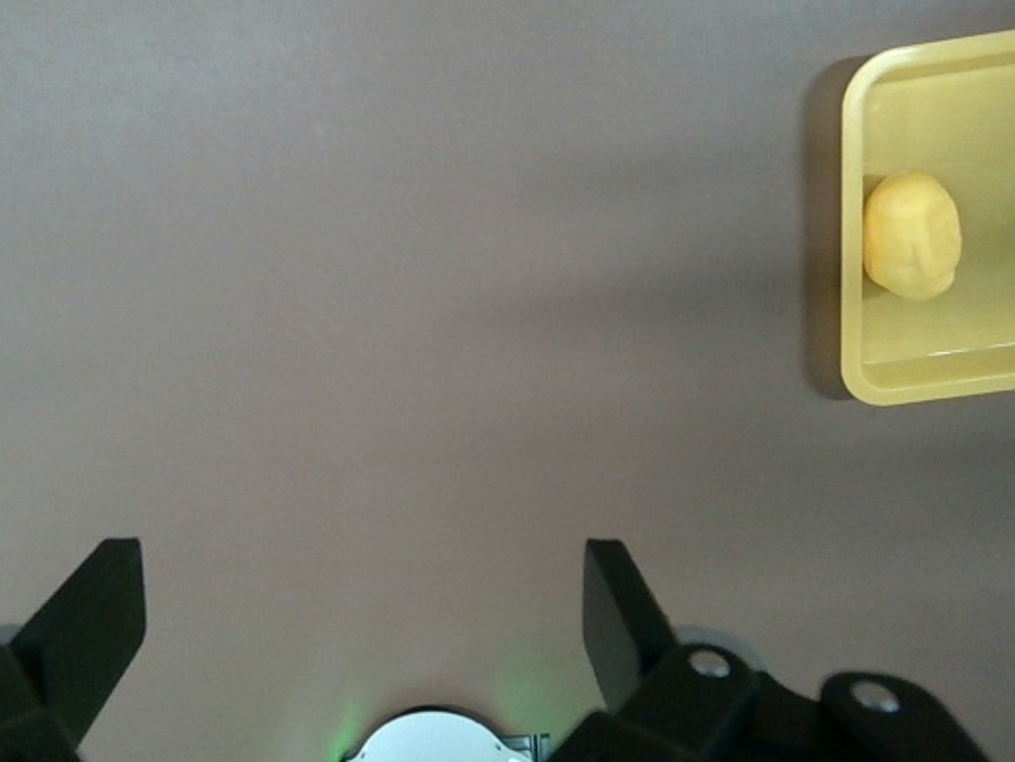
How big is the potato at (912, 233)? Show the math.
Real size: about 8.8 cm
Edge pixels: (910, 298), (915, 173)
Size in pixels = sqrt((915 - 910)^2 + (298 - 173)^2) = 125 px
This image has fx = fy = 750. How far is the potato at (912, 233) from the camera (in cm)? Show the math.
Distance from the camera = focal length * real size / size in pixels = 750 * 8.8 / 125 = 52.8 cm
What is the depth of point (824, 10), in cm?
51.2
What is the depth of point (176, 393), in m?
0.60
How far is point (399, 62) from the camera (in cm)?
52.8
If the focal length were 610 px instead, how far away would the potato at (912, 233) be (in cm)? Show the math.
Distance from the camera = focal length * real size / size in pixels = 610 * 8.8 / 125 = 42.9 cm
